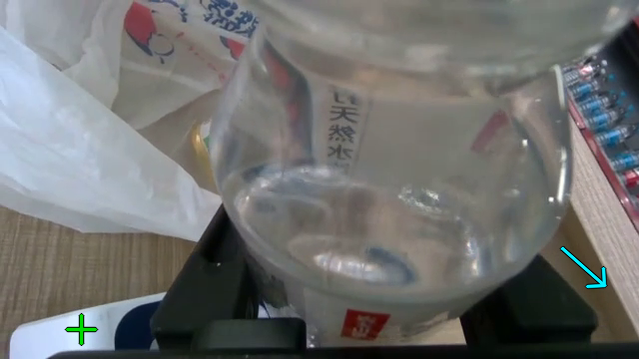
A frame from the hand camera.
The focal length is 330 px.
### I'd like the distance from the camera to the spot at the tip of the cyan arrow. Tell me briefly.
It's roughly 22.5 cm from the lens.

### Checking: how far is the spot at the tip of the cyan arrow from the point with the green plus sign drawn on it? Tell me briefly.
Roughly 30.6 cm in a straight line.

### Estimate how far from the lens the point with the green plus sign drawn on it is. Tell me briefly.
Estimated at 12.1 cm.

